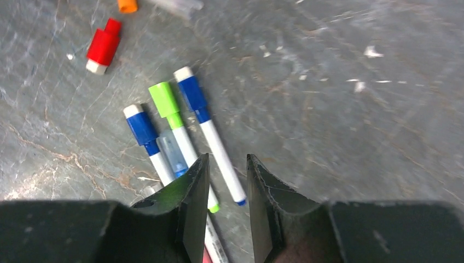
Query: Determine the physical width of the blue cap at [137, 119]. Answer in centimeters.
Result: 1.5 centimeters
